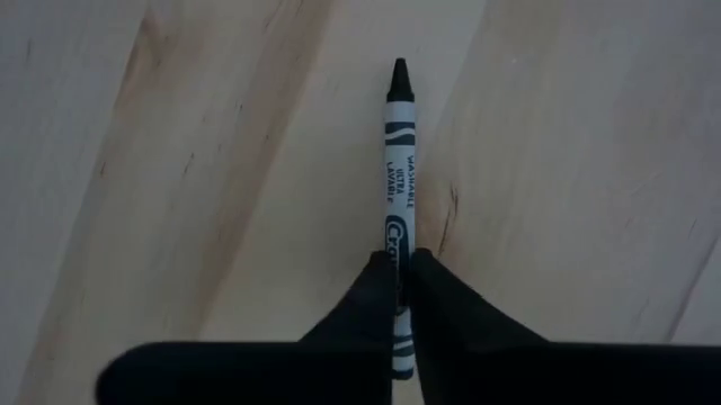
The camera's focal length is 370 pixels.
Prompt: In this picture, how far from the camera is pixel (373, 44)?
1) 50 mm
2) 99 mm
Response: 2

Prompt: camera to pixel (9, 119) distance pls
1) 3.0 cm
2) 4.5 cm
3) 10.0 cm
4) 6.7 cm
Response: 3

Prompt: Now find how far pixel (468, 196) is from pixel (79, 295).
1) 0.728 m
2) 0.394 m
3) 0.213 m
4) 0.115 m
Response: 4

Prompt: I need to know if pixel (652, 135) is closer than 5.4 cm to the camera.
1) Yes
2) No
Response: 2

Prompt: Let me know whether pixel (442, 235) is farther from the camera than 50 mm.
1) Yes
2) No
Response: 1

